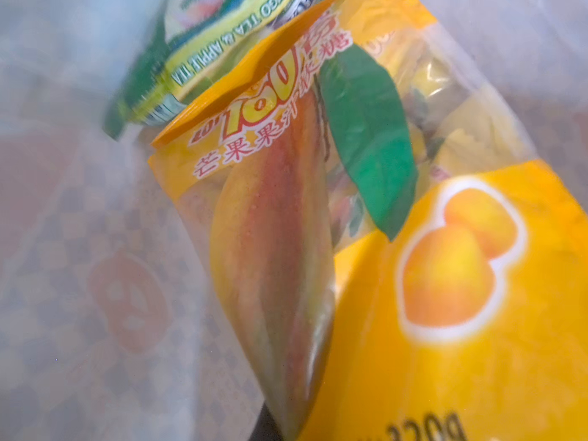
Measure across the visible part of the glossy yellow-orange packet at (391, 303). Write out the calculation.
Physical size ≈ 7.7 cm
Endpoints: (265, 399), (558, 179)
Apparent size = √((558 - 265)² + (399 - 179)²) = 366 px
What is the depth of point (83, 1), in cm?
10.2
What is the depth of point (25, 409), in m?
0.099
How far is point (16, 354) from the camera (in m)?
0.105
